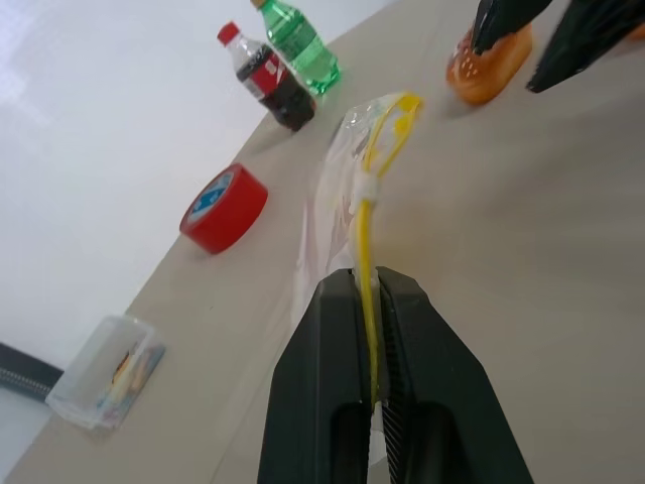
which farther point (270, 307) or point (462, 347) = point (270, 307)
additional distance point (280, 80) beyond point (562, 61) (cm) = 36.3
depth gap point (257, 391) vs point (415, 346) (cm) = 19.8
depth reading for point (220, 277) (cm) = 43.4
